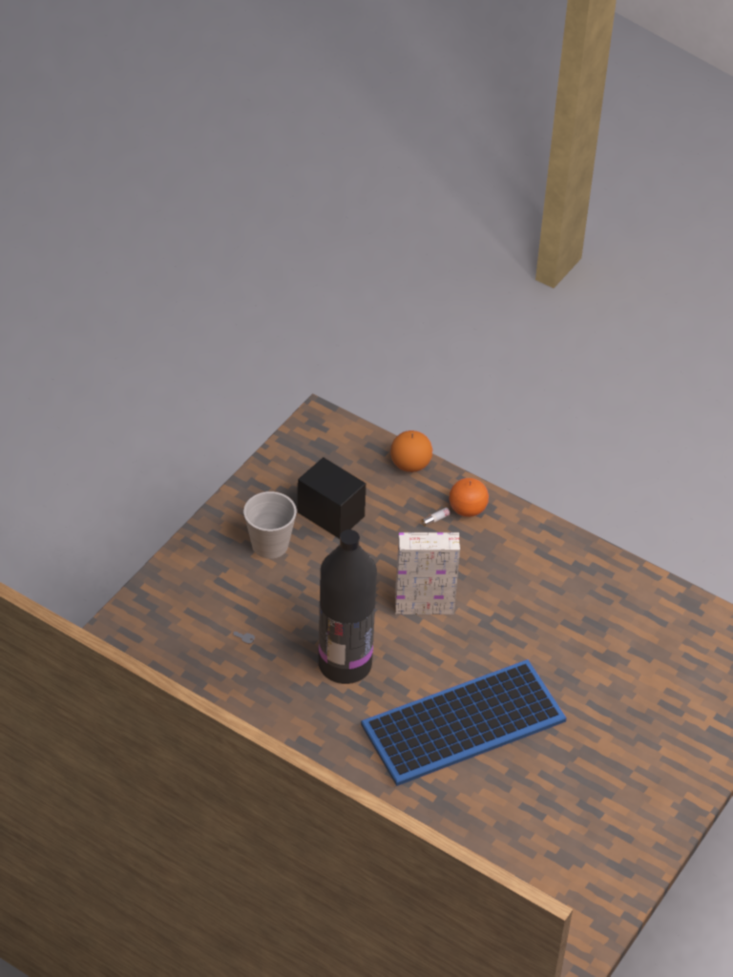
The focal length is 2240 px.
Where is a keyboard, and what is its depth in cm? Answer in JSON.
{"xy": [462, 722], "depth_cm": 354.7}
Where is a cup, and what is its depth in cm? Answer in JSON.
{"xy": [270, 523], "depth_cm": 381.2}
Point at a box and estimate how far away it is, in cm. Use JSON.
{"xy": [427, 573], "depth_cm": 363.7}
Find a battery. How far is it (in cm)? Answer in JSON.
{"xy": [435, 517], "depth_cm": 384.4}
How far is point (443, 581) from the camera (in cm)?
365.3
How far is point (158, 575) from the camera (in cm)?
375.4
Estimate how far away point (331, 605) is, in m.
3.477
